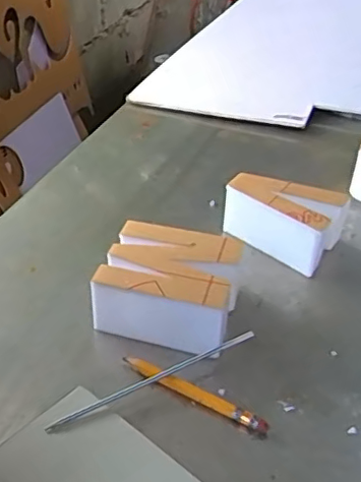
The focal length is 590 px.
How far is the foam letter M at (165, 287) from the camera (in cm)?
39.0
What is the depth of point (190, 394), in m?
0.340
